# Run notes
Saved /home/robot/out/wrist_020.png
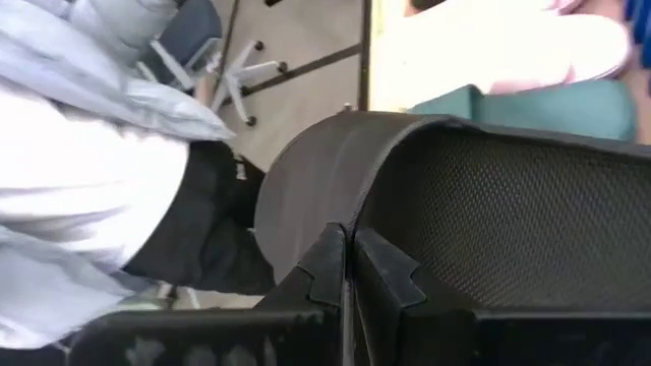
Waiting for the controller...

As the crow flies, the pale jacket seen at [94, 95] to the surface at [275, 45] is one hundred eighty-nine centimetres.
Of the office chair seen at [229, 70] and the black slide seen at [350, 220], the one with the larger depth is the office chair.
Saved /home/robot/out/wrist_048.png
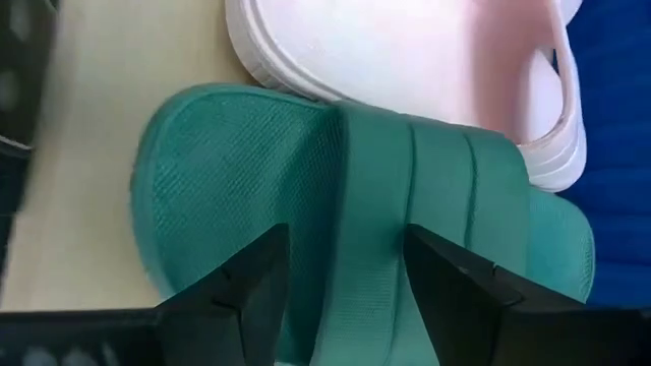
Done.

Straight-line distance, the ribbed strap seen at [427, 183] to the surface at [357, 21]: eight centimetres.
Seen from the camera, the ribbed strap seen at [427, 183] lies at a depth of eleven centimetres.
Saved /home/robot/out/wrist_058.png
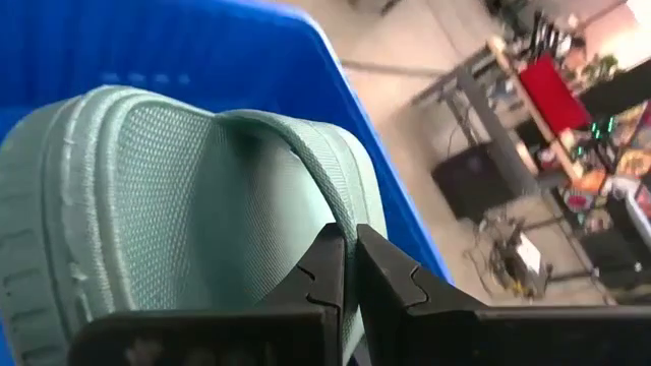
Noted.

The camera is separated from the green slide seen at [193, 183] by twelve centimetres.
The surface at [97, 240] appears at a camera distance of nine centimetres.
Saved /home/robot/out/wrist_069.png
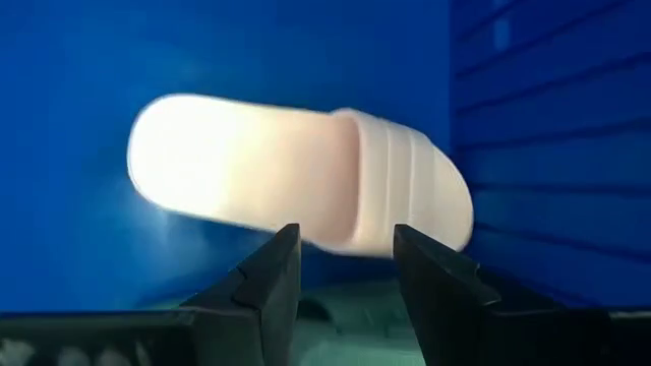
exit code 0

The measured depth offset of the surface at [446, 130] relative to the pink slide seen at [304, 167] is six centimetres.
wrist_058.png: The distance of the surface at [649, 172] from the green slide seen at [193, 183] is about three hundred thirty-one centimetres.
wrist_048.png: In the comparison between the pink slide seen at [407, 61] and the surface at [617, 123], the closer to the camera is the pink slide seen at [407, 61].
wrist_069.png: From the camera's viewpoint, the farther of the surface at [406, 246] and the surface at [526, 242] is the surface at [526, 242].
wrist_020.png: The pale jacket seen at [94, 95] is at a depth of fifty-five centimetres.
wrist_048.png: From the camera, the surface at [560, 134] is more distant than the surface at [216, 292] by nine centimetres.
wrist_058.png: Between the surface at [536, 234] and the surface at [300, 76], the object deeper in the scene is the surface at [536, 234].
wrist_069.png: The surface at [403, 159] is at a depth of twenty-two centimetres.
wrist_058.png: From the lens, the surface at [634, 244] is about two hundred forty-five centimetres away.
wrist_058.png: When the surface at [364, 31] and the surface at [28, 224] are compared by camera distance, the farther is the surface at [364, 31].
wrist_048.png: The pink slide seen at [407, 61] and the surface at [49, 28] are fourteen centimetres apart.
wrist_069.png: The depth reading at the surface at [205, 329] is four centimetres.
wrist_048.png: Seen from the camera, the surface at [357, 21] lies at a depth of fourteen centimetres.
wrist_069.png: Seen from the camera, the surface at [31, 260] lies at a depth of twenty centimetres.
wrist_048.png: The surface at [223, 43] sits twelve centimetres from the camera.
